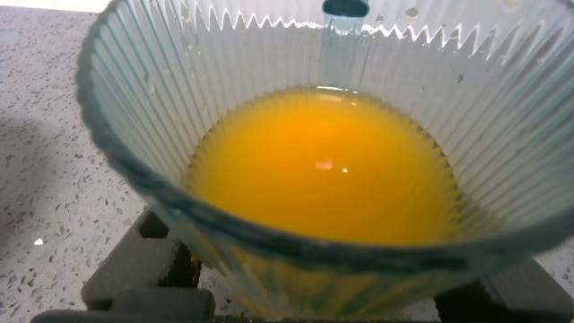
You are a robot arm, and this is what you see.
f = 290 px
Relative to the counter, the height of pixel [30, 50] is 0.00 meters.
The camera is 0.13 meters above the counter.
